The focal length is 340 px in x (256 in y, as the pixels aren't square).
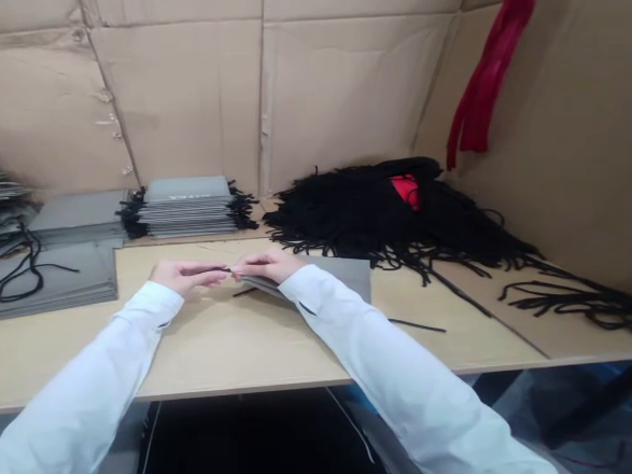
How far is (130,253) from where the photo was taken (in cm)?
53.7

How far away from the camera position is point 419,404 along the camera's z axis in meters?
0.32

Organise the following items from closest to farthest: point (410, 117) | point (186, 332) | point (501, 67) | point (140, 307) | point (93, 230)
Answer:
point (140, 307) → point (186, 332) → point (93, 230) → point (501, 67) → point (410, 117)

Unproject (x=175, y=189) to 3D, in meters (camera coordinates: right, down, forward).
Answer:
(-0.302, -0.138, 0.695)

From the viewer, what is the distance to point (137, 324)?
31.4cm

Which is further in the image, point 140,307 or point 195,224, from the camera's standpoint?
point 195,224

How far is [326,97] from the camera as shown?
718mm

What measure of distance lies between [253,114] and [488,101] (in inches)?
14.99

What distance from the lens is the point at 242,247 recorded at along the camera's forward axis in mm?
596

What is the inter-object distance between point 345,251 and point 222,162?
1.277ft

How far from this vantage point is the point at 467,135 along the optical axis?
0.67m

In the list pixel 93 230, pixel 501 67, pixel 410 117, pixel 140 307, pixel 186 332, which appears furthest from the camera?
pixel 410 117

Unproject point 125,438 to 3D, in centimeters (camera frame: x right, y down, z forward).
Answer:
(-29.0, 42.3, 46.4)

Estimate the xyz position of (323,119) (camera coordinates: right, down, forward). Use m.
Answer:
(0.009, -0.320, 0.741)

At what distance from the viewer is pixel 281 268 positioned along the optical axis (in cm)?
39.6

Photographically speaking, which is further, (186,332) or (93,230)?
(93,230)

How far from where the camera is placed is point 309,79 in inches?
27.10

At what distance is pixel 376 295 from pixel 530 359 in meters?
0.16

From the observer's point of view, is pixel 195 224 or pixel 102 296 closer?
pixel 102 296

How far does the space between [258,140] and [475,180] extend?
41.5cm

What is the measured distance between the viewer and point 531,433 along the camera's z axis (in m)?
1.07

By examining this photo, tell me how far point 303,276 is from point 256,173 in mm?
470

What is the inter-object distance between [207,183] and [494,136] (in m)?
0.52
